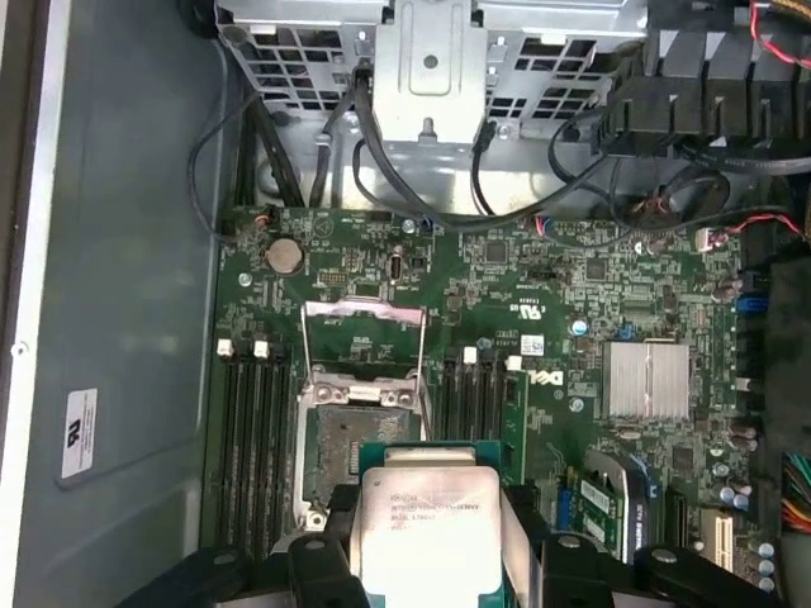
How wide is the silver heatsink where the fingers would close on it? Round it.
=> The silver heatsink: about 5 cm.
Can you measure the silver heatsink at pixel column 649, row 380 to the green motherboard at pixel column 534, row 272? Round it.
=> Straight line: 9 cm.
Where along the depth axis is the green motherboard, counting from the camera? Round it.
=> The green motherboard sits about 29 cm away.
